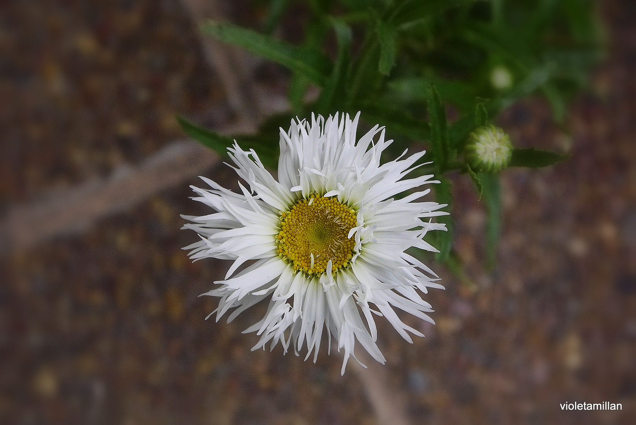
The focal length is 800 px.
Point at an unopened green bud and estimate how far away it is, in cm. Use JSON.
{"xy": [488, 149], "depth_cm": 27.8}
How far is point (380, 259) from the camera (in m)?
0.266
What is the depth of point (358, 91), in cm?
30.4
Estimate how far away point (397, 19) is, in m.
0.297
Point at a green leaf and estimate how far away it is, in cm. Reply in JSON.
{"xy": [274, 49], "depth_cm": 29.7}
